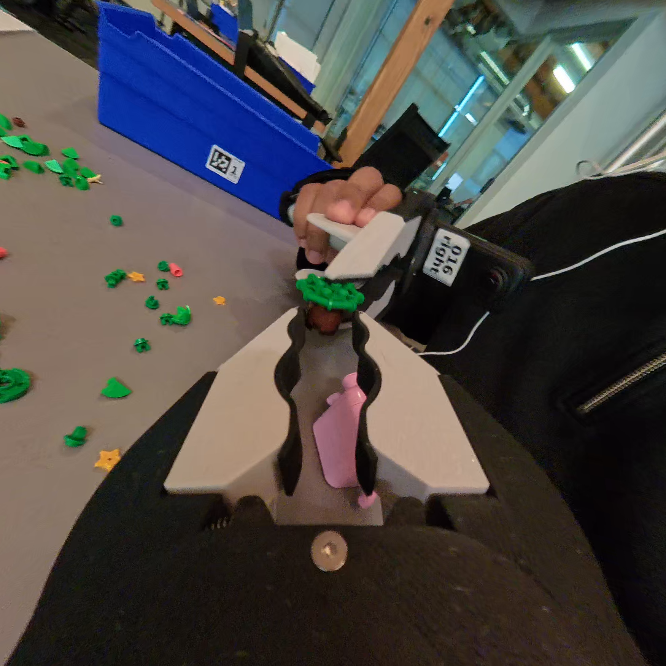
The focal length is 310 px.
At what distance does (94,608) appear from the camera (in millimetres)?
46

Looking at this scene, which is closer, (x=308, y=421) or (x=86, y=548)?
(x=86, y=548)

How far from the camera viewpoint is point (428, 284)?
1.386 ft

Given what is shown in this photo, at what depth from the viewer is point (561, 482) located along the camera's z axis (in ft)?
0.743

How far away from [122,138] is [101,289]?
0.269m

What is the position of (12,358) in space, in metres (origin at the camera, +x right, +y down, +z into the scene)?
(-0.149, 0.012, 0.144)

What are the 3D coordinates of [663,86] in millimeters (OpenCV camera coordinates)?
(2435, -1806, 2294)

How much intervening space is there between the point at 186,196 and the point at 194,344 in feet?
0.737

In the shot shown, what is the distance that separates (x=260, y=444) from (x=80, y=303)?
17.9 centimetres

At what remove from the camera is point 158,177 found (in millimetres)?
346

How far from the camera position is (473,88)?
4.958 m

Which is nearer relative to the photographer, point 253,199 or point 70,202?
point 70,202

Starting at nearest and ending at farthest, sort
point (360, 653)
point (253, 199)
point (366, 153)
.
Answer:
point (360, 653)
point (253, 199)
point (366, 153)

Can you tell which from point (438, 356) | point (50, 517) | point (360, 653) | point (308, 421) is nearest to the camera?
point (360, 653)

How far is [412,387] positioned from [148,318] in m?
0.186

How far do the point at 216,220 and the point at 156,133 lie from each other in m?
0.131

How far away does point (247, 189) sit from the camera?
424 mm

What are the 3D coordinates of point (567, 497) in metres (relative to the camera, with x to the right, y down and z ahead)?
(0.174, 0.121, 0.221)

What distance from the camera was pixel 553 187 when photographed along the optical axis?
2631mm

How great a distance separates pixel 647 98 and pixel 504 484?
12.130 feet

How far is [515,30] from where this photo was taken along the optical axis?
3.303 m

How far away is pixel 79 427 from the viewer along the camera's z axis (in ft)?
0.435
